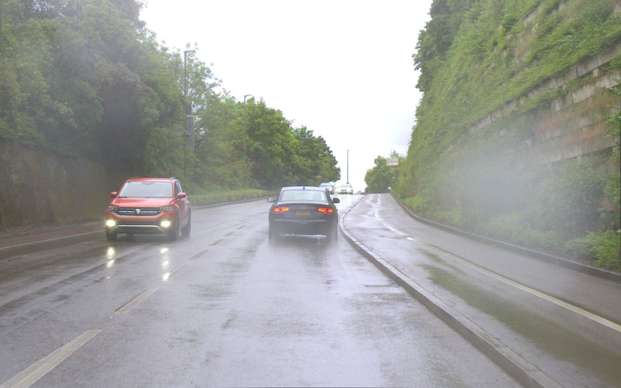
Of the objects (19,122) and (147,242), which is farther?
(19,122)

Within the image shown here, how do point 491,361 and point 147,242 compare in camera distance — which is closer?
point 491,361

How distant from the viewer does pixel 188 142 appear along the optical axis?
53.3 metres

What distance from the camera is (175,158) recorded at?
52.7m

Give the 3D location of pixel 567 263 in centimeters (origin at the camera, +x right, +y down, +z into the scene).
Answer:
(420, 119, 1797)

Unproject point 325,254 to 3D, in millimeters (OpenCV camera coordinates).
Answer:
(408, 1569, 27175)

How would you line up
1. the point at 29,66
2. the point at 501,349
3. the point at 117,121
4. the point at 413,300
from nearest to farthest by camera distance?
1. the point at 501,349
2. the point at 413,300
3. the point at 29,66
4. the point at 117,121

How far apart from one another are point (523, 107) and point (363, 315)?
60.0 ft

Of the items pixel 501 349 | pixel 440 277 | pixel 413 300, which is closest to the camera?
pixel 501 349

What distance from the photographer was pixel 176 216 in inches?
1096

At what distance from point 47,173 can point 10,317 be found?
20.4 m

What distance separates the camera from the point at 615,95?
2112cm

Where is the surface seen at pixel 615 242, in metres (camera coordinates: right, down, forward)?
(4.83, 0.81, 17.43)

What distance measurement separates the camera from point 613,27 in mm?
21397

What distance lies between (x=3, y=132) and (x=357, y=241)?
9.77m

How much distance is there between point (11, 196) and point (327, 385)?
855 inches

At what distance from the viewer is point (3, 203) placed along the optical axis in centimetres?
2845

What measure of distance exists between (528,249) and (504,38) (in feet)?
72.6

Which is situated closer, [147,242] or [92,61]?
[147,242]

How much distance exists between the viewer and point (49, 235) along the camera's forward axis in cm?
2968

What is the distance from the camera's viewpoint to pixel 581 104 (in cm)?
2374

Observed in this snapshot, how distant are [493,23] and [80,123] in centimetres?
2552

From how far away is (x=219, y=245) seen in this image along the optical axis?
26.3 m
